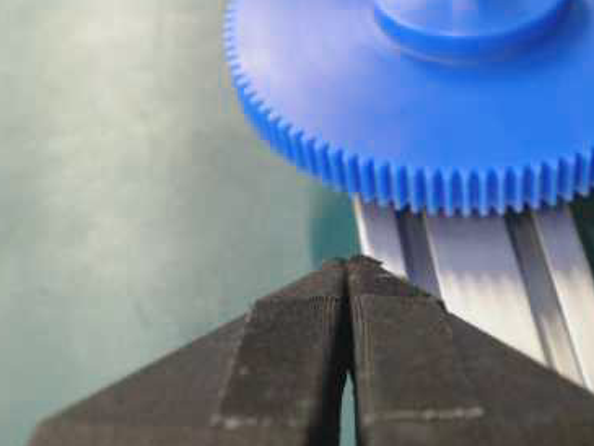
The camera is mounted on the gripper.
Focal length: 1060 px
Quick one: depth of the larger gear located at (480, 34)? I'd say 299mm.
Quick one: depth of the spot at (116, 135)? I'd say 388mm.
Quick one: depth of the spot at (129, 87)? I'd say 406mm.
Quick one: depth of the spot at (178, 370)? I'd say 110mm.
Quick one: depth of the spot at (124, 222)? I'd say 358mm.
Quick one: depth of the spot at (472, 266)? I'd say 294mm.
